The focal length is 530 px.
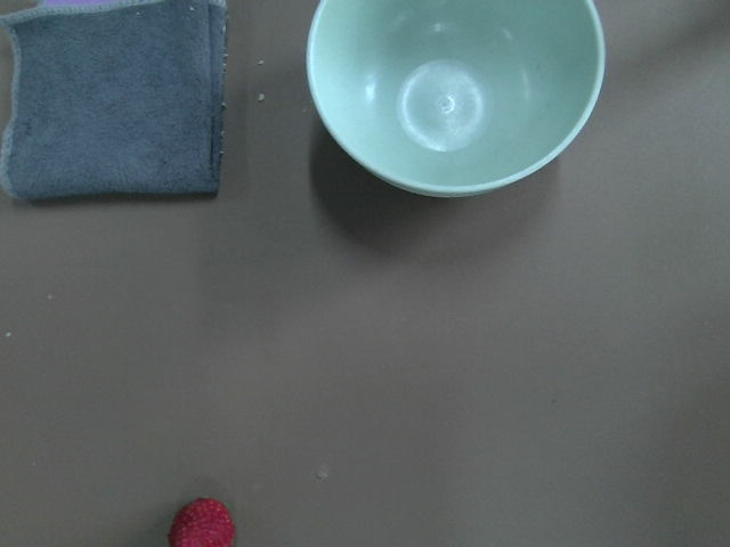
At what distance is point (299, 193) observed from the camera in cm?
29.6

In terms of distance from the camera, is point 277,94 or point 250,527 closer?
point 250,527

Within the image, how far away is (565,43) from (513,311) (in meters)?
0.135

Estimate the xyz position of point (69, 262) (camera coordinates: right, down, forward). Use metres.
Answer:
(-0.170, -0.005, 0.301)

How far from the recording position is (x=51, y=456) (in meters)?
0.286

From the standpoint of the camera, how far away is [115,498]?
281 millimetres

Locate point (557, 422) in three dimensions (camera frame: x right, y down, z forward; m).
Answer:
(0.097, 0.077, 0.269)

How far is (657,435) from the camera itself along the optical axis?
0.867ft

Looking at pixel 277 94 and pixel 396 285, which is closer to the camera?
pixel 396 285

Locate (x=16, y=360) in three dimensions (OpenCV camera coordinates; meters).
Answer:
(-0.197, 0.050, 0.295)

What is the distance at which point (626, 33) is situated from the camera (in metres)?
0.295

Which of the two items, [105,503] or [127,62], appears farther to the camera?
[127,62]

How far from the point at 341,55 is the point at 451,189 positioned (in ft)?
0.314

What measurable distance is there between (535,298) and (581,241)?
0.129 feet

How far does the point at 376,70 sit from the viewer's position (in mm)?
284

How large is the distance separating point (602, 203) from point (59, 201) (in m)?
0.306

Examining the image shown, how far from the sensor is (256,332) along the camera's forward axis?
287mm

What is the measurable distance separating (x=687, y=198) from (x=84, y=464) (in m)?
0.353

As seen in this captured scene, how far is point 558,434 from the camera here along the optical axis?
0.268m

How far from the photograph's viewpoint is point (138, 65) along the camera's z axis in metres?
0.303

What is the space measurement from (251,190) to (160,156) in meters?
0.053
